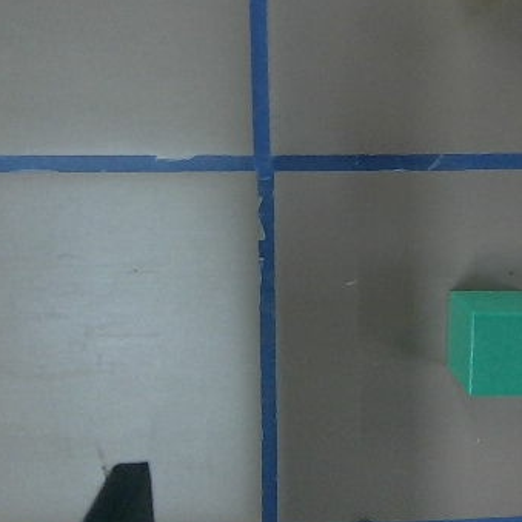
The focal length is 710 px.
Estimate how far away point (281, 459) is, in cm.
45.3
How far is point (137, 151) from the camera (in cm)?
41.7
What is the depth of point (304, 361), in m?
0.444
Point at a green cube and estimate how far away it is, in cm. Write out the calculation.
Position in the image: (501, 331)
Endpoints: (501, 291), (501, 394)
Size in the image = 394 - 291 = 103 px
Real size ≈ 6.2 cm
Distance from the camera = focal length · real size / size in the image = 710 · 6.2 / 103 = 42.7 cm
